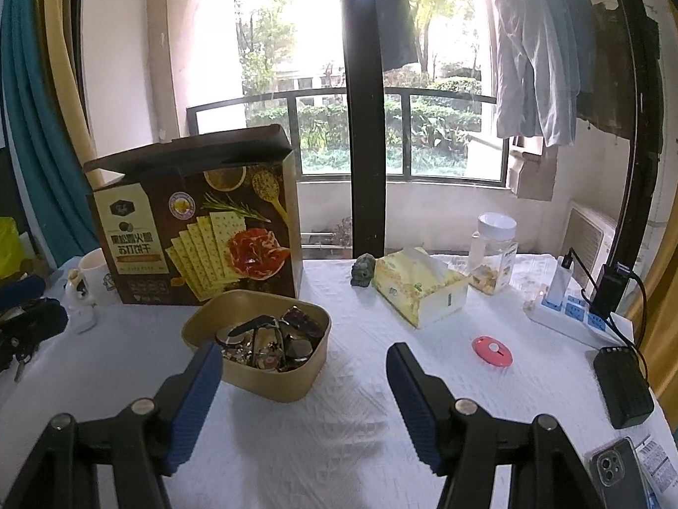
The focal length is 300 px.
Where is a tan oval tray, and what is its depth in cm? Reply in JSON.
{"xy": [238, 306], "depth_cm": 40.4}
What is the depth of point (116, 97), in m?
1.36
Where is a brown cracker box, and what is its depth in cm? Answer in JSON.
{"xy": [199, 216], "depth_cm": 38.8}
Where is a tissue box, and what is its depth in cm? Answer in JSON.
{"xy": [414, 281], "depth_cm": 38.4}
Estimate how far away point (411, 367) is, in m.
0.10
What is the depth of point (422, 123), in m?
1.79
